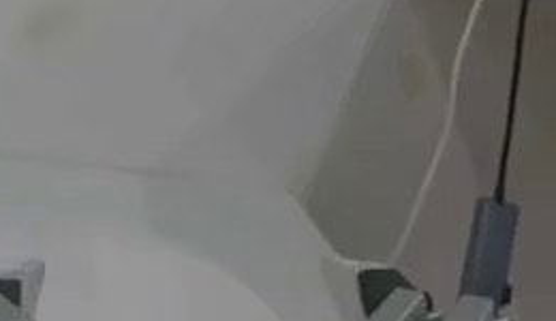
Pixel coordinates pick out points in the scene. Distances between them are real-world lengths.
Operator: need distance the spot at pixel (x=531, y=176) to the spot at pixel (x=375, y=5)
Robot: They're about 25 cm apart.
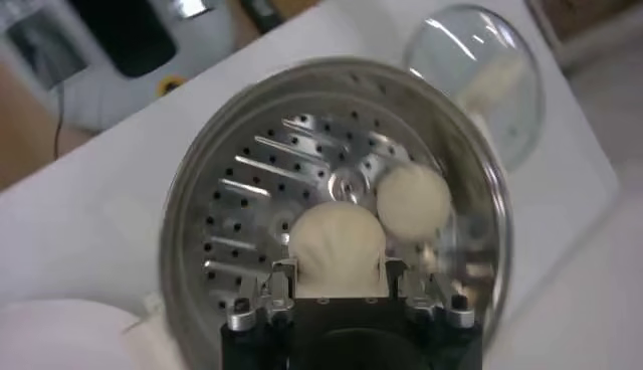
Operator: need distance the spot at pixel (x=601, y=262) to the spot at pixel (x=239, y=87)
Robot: They're about 67 cm apart.
